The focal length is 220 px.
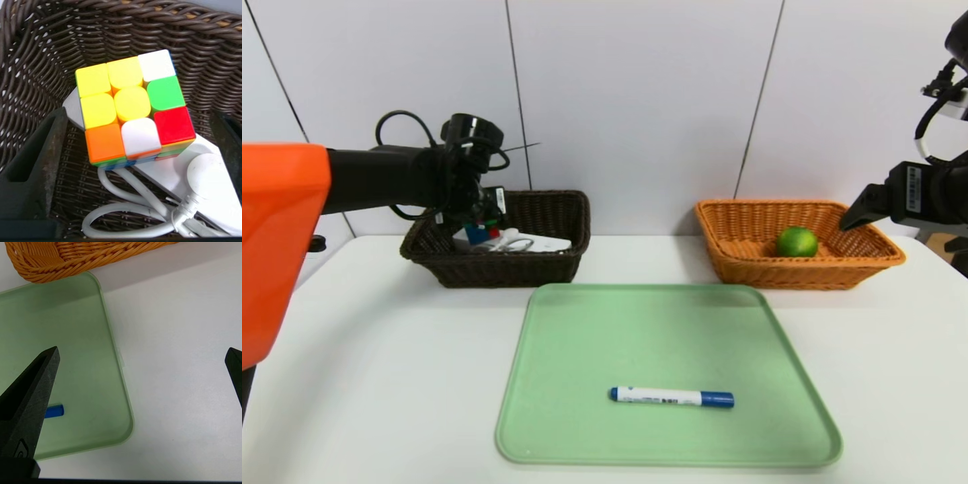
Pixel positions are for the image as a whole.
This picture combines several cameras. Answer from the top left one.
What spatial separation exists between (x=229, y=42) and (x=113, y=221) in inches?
6.54

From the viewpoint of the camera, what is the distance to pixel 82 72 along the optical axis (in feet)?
0.410

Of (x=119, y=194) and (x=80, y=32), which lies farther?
(x=119, y=194)

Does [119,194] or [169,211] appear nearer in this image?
[169,211]

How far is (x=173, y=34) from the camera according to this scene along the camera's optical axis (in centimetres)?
14.1

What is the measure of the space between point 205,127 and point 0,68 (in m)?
0.178

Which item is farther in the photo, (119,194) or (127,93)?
(119,194)

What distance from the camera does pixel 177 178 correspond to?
0.504ft

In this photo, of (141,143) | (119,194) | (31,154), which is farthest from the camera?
(119,194)

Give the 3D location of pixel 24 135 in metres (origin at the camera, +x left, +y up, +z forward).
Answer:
(0.070, -0.011, 0.157)

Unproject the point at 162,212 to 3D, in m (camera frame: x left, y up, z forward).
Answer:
(-0.028, -0.063, 0.147)

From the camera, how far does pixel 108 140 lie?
114mm

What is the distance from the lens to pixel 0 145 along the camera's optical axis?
138 millimetres

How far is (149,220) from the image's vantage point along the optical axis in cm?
18.8

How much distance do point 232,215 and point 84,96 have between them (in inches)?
4.97

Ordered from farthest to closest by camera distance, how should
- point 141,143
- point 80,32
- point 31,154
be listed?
point 80,32
point 141,143
point 31,154

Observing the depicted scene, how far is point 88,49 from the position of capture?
17.4 cm

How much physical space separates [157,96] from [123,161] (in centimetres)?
4.2

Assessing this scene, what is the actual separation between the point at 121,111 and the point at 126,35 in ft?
0.214

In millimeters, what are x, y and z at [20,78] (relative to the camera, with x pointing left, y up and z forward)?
(67, 28, 144)

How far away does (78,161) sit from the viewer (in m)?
0.204

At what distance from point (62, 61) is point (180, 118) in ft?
0.364

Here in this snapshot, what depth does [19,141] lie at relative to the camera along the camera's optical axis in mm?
153
